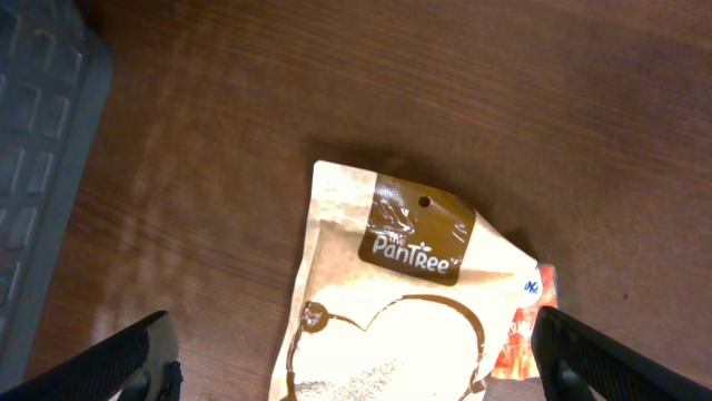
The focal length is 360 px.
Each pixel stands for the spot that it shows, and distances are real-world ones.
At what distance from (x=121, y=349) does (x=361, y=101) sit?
0.23 meters

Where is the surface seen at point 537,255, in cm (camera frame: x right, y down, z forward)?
(13.5, 4.0, 26.8)

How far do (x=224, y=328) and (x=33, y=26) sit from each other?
0.731 feet

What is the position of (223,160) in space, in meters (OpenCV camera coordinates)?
(-0.103, -0.031, 0.276)

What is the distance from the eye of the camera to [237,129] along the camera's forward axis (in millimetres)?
277

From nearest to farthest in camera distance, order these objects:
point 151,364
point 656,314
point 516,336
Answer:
point 151,364, point 516,336, point 656,314

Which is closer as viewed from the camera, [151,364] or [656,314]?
[151,364]

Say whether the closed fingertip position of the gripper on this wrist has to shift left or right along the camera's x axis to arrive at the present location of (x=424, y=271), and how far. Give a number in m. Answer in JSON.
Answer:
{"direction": "right", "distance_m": 0.047}

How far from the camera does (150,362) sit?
3.28 inches

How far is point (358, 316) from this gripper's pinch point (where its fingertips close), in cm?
16.6

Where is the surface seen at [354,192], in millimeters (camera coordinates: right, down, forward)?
(-2, -7, 255)

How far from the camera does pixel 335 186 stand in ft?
0.85

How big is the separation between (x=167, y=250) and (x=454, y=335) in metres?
0.22

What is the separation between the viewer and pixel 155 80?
280 millimetres

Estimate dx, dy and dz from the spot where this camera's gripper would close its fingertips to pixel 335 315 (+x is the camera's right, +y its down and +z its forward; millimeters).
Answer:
(-14, 48, 163)

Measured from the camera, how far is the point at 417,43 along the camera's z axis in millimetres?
276

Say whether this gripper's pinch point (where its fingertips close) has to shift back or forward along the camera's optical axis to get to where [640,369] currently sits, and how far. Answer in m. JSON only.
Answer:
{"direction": "back", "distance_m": 0.029}

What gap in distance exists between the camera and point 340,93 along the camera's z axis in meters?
0.28

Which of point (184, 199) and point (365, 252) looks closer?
point (365, 252)

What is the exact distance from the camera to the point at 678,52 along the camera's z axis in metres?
0.27

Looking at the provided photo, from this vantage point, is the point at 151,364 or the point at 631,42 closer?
the point at 151,364

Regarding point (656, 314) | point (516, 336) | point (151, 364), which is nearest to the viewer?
point (151, 364)

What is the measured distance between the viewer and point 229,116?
0.28 meters

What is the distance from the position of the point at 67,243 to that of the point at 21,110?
0.367ft

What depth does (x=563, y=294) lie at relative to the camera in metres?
0.27

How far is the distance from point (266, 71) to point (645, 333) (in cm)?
34.5

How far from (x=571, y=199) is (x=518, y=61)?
0.11m
